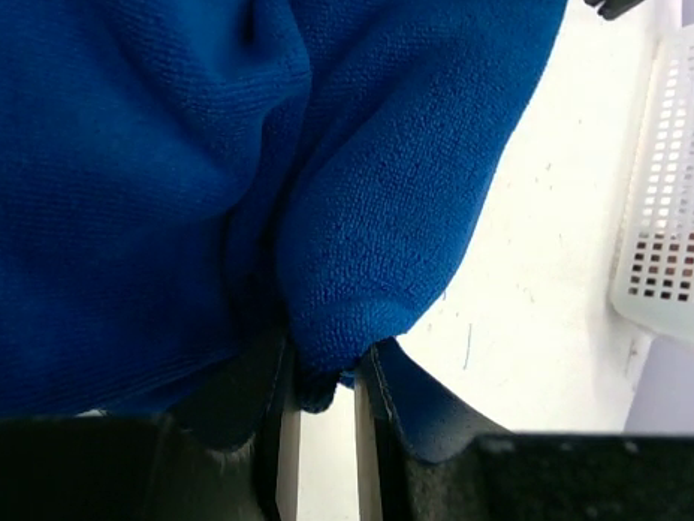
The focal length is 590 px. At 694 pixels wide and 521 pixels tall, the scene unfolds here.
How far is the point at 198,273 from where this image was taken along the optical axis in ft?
0.496

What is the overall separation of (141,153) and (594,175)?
1.330 ft

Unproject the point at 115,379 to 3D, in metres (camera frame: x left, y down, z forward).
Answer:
(0.053, 0.027, 0.133)

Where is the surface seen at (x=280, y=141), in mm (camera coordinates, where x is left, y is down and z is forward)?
(17, -31, 150)

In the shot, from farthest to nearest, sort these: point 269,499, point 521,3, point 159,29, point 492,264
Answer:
point 492,264, point 521,3, point 159,29, point 269,499

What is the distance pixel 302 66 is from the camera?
144mm

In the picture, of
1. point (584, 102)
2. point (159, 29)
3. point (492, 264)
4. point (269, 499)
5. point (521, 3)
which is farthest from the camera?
point (584, 102)

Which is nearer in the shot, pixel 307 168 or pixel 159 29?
pixel 159 29

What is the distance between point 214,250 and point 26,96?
2.37 inches

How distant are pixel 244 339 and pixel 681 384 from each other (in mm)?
793

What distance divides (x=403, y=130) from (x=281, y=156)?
3.5 centimetres

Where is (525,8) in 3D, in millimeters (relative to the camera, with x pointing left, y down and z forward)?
(-43, -61, 142)

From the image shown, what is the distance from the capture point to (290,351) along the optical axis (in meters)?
0.114

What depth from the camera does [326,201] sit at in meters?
0.131

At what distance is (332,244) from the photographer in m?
0.127

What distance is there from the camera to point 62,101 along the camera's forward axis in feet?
0.369

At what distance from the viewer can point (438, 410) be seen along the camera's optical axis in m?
0.083

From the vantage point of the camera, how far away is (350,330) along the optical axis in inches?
4.71

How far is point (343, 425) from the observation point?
224 millimetres

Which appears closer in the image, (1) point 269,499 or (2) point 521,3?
(1) point 269,499

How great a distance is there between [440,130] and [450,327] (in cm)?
16.7

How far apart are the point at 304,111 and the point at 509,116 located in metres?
0.051

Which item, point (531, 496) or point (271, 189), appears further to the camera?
point (271, 189)
